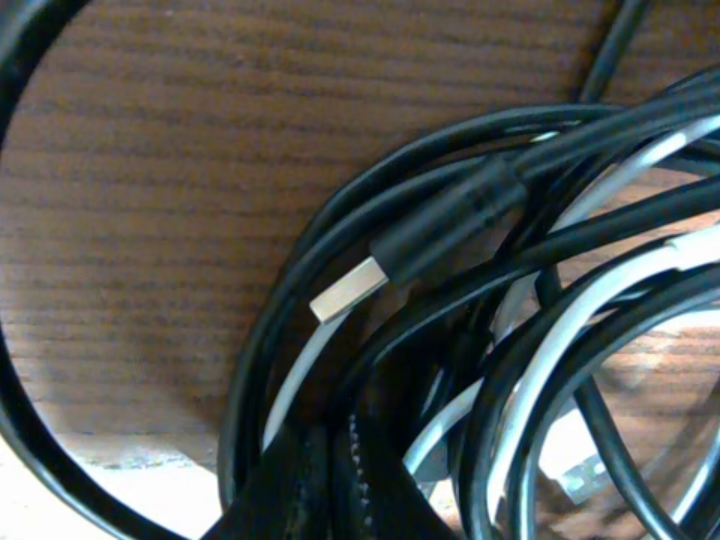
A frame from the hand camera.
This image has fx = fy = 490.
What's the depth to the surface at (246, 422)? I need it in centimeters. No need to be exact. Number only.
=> 9
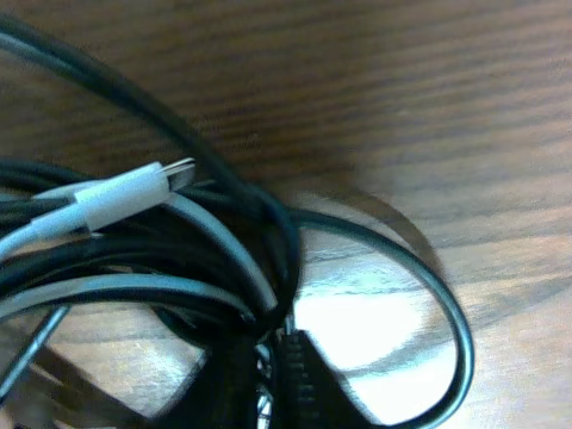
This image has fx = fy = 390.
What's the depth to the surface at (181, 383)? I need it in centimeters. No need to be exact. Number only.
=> 12
